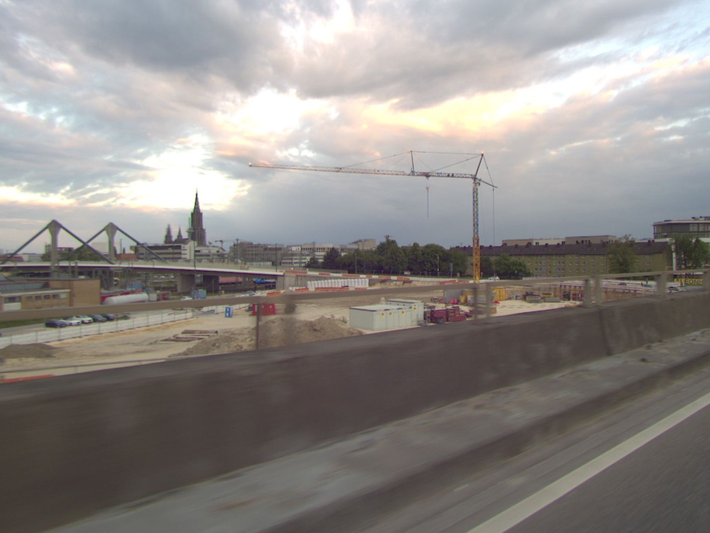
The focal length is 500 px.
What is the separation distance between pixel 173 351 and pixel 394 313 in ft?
99.9

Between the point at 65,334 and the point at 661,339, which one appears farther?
the point at 65,334

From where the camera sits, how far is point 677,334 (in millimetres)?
7597

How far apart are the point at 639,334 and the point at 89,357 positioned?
201 feet

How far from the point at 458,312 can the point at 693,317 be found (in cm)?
7299

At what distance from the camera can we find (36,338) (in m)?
74.3

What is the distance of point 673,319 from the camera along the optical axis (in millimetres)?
7641

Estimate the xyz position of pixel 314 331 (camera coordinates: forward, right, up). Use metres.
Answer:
(48.98, -3.92, -6.09)

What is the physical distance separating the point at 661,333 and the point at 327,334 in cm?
4233

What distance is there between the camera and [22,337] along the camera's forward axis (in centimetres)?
7697

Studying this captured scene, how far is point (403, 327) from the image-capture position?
7316 cm

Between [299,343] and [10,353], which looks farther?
[10,353]

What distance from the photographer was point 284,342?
47.3 meters

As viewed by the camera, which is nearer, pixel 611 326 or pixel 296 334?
pixel 611 326

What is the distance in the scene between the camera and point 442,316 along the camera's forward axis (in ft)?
259

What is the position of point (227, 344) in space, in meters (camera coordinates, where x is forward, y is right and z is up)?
(46.59, -11.81, -6.91)

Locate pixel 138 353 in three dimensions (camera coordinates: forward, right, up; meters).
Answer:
(59.00, -25.25, -9.75)

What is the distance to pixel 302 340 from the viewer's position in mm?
47179

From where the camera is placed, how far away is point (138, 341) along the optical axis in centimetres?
7629

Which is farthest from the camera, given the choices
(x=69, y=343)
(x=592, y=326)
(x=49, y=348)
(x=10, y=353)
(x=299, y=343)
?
(x=69, y=343)

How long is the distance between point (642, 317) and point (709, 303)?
2918 mm

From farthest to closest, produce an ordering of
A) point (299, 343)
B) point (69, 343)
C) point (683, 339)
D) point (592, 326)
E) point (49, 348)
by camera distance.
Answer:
point (69, 343), point (49, 348), point (299, 343), point (683, 339), point (592, 326)

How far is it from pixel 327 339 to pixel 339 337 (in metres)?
1.18
